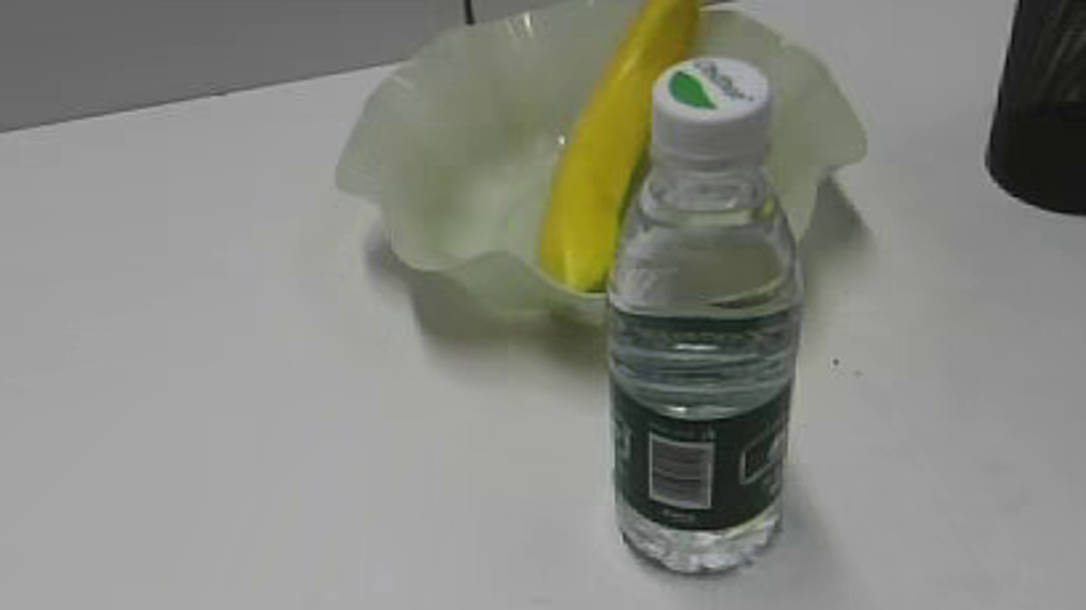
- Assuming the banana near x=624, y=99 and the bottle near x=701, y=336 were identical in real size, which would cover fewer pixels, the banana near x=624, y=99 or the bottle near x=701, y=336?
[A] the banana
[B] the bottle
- A
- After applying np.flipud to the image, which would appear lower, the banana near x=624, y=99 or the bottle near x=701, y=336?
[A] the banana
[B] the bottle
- A
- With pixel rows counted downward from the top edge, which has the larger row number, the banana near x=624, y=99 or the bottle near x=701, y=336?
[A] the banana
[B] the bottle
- B
